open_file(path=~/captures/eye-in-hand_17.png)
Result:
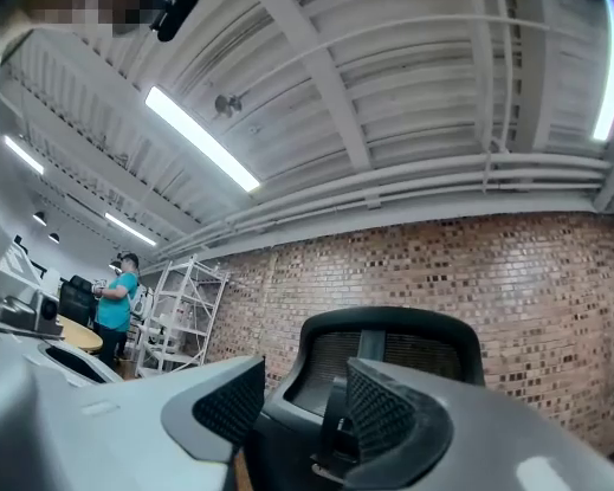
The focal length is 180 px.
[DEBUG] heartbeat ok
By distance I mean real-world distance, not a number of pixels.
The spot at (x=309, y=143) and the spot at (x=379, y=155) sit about 0.7 m from each other.
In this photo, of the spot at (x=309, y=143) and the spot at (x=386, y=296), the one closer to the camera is the spot at (x=386, y=296).
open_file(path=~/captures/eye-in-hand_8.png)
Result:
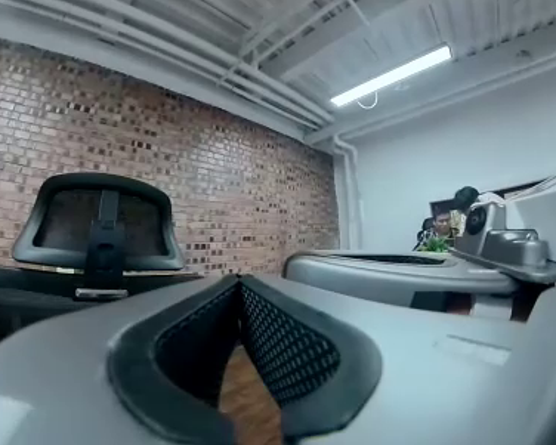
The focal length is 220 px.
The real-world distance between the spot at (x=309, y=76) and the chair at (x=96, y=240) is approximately 2.8 m.
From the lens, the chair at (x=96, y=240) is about 0.3 m away.
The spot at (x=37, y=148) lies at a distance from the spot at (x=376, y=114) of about 3.4 m.
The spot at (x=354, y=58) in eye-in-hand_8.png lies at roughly 2.1 m from the camera.
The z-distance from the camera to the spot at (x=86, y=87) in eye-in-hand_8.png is 1.1 m.
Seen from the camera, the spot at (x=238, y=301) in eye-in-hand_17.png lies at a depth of 2.2 m.
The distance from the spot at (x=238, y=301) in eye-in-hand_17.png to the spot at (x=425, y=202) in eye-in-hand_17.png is 2.5 m.
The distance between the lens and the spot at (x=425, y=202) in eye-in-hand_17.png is 1.6 m.
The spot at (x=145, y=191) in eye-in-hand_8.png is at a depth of 0.4 m.
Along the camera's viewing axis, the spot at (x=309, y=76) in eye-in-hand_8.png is 2.3 m out.
